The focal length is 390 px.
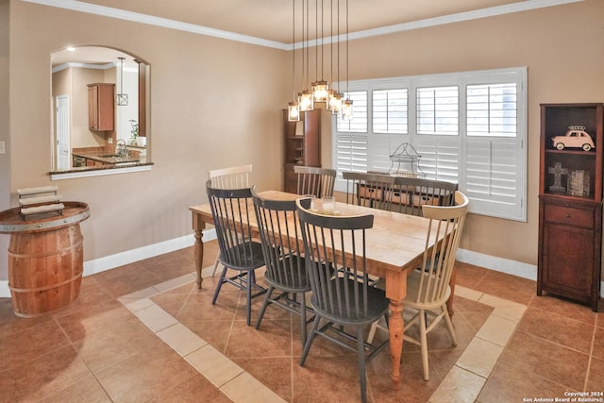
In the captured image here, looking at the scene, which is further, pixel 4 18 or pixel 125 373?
pixel 4 18

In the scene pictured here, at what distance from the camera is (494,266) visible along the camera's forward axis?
13.3 feet

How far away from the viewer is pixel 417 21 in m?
4.25

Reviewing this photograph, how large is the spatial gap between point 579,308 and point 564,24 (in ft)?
7.88

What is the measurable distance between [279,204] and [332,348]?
1061 millimetres

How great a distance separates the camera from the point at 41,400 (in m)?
2.15

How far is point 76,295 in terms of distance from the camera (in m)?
3.19

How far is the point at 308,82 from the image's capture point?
17.9 feet

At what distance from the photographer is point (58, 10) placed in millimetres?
3484

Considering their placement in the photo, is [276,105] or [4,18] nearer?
[4,18]

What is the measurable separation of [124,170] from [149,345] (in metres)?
2.12

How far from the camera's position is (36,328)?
291 centimetres

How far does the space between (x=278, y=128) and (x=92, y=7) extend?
9.00 ft

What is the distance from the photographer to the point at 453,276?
9.07 feet

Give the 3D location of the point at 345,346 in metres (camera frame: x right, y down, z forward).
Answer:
(0.25, 0.84, 2.28)

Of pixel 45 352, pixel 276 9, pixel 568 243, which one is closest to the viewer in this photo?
pixel 45 352

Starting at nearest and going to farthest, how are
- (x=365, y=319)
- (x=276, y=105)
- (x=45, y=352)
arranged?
(x=365, y=319), (x=45, y=352), (x=276, y=105)

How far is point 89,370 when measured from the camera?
2424mm

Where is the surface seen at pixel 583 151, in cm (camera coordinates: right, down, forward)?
(226, -40, 315)

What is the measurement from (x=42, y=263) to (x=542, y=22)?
4.60 metres

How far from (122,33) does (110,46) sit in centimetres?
19

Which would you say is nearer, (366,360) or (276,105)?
(366,360)

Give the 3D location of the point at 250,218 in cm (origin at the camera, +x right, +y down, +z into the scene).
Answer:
(-40, 13, 304)
